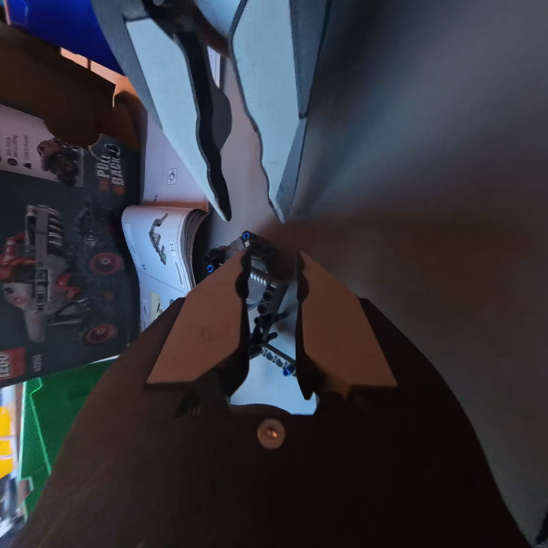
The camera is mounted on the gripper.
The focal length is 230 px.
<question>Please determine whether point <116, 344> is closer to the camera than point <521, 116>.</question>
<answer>No.</answer>
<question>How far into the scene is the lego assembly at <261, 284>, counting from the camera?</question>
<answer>Approx. 14.4 centimeters.</answer>
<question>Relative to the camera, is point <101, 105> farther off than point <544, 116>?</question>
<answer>Yes.</answer>
